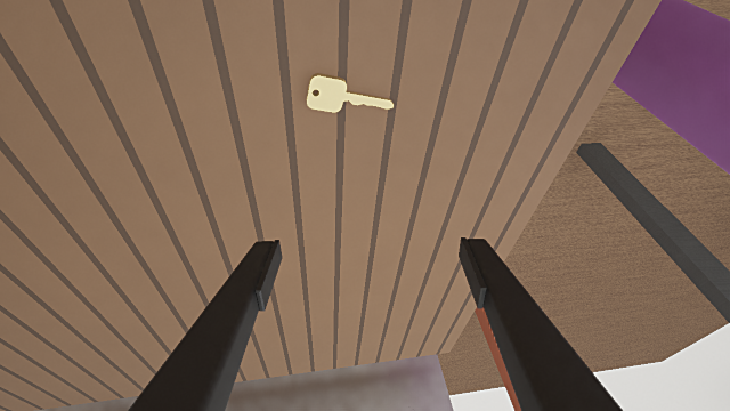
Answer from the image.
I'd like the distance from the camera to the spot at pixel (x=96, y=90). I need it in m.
0.178
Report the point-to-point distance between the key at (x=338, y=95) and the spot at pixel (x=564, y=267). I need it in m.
2.628
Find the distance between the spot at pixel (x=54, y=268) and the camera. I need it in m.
0.265
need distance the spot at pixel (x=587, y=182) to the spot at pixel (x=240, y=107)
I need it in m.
1.977
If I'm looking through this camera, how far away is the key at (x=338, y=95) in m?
0.197
